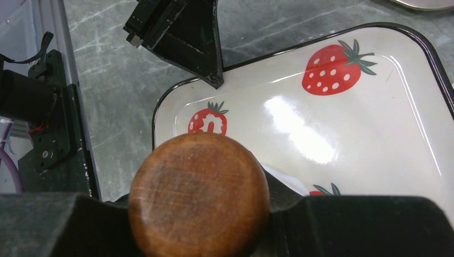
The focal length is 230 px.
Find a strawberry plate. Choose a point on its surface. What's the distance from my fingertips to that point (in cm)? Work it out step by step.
Where the fingertips would meet: at (222, 156), depth ≈ 14.9 cm
Strawberry plate: at (334, 106), depth ≈ 20.8 cm
Forward = object depth - fingertip depth = 20.8 - 14.9 = 5.9 cm
Right of the fingertips ≈ 9.9 cm
Down from the fingertips ≈ -3.7 cm
Total distance = √(forward² + right² + down²) = √(5.9² + 9.9² + (-3.7)²) = 12.1 cm
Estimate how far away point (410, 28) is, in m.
0.202
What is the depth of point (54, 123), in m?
0.335
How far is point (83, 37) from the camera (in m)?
0.382
